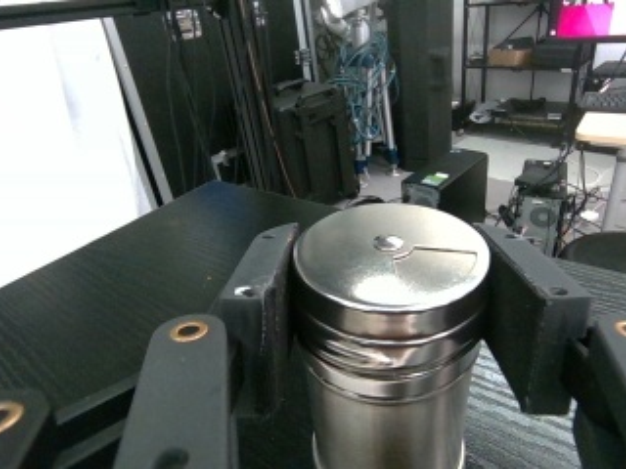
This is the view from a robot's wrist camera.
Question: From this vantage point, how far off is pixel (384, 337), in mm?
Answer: 71 millimetres

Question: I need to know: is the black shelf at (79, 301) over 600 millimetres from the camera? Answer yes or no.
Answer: No

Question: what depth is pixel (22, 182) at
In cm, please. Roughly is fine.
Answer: 153 centimetres

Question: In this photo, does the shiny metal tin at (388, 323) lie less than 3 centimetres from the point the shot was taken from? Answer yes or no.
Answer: No

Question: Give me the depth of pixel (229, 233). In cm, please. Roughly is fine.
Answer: 27 centimetres

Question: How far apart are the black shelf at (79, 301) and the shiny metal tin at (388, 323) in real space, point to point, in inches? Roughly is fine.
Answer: 8 inches

